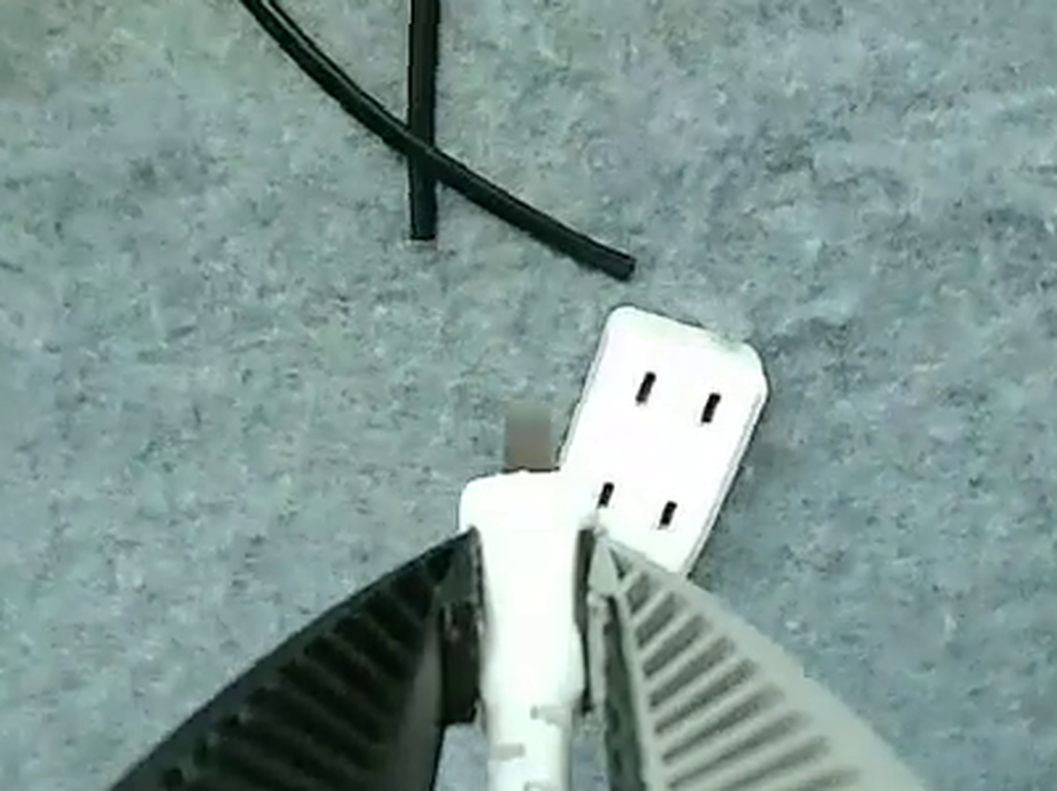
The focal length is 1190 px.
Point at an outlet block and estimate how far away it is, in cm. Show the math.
Location: (662, 431)
Edge pixels: (576, 409), (740, 468)
Size in the image = √((740 - 576)² + (468 - 409)²) = 174 px
Actual size ≈ 3.1 cm
Depth = focal length · actual size / size in the image = 1190 · 3.1 / 174 = 21.2 cm
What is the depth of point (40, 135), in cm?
21.7
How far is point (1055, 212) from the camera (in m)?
0.217
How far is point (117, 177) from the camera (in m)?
0.219
